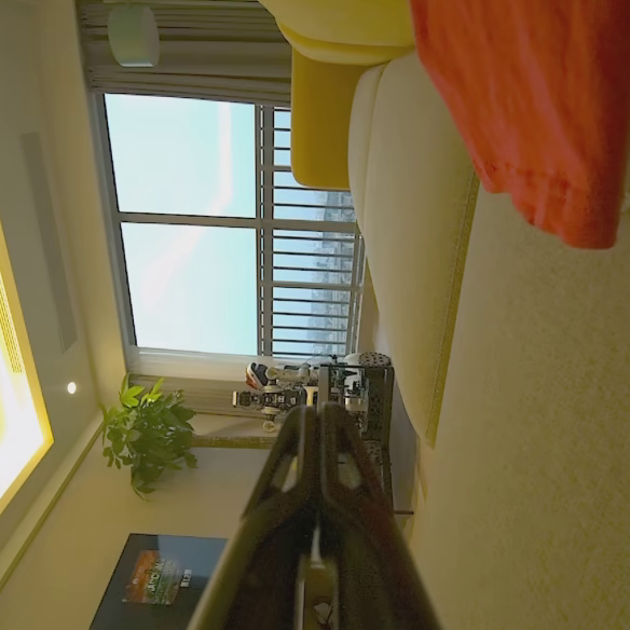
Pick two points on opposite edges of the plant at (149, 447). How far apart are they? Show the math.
Physical span ≈ 71.2 cm
Edges: (146, 393), (152, 491)
Span in pixels = sqrt((152 - 146)^2 + (491 - 393)^2) = 98 px
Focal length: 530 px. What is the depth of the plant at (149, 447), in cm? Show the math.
Distance from the camera = focal length * physical span / span in pixels = 530 * 71.2 / 98 = 385.1 cm
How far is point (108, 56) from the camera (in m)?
3.502
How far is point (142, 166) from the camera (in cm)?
397.4
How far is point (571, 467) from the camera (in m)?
0.230
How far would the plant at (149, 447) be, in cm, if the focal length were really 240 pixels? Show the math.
Distance from the camera = focal length * physical span / span in pixels = 240 * 71.2 / 98 = 174.4 cm
